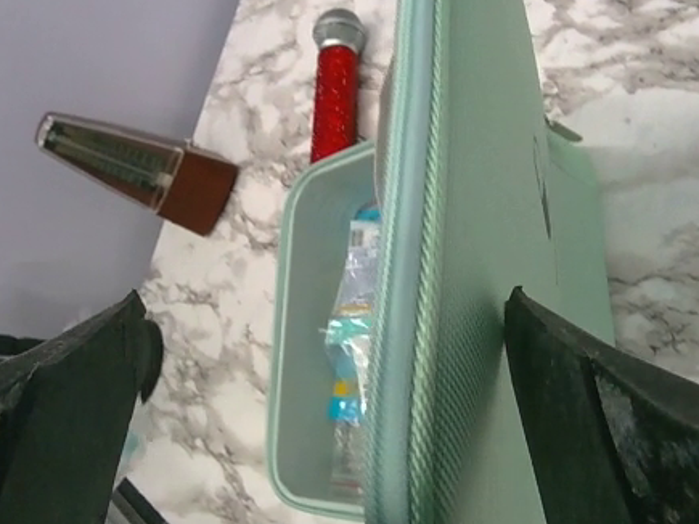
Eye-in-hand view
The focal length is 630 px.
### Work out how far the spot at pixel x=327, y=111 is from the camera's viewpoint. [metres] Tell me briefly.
In this image, the depth of the spot at pixel x=327, y=111 is roughly 0.586 metres.

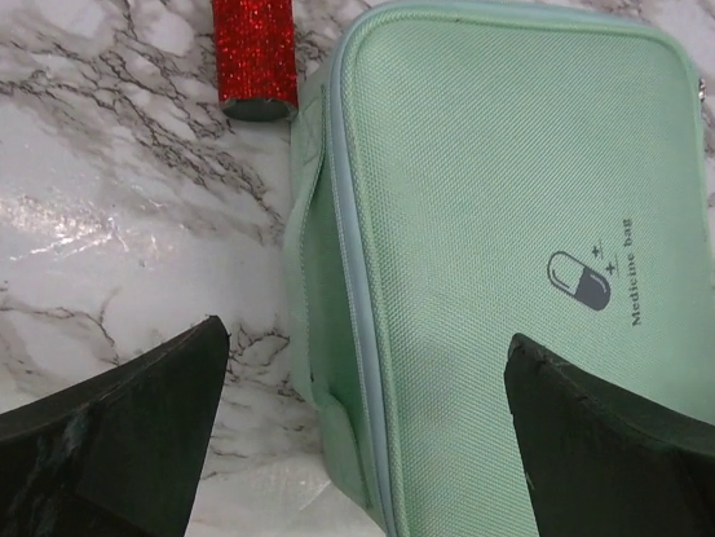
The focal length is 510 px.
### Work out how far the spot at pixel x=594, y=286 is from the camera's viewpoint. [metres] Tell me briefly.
In this image, the depth of the spot at pixel x=594, y=286 is roughly 0.226 metres.

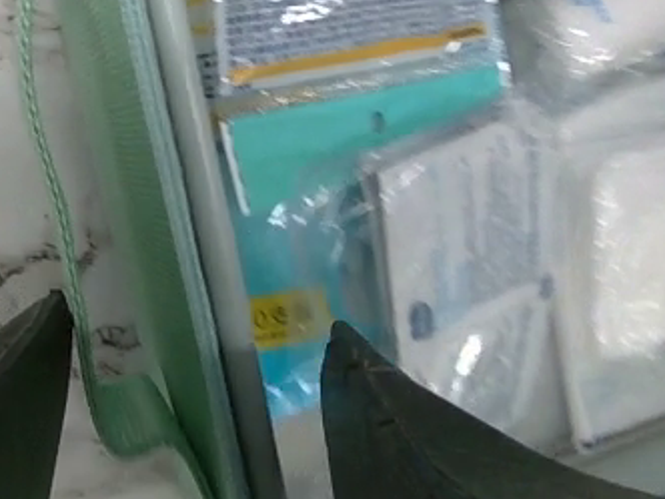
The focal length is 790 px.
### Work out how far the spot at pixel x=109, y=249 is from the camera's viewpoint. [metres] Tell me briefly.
In this image, the depth of the spot at pixel x=109, y=249 is roughly 0.195 metres.

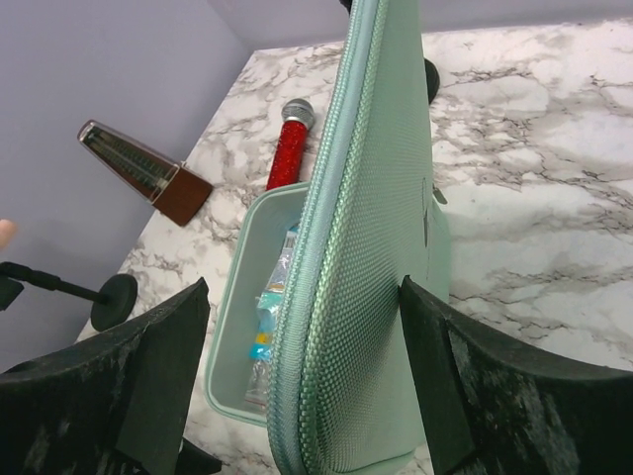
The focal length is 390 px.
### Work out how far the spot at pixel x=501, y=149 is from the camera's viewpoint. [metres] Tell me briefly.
In this image, the depth of the spot at pixel x=501, y=149 is roughly 0.429 metres.

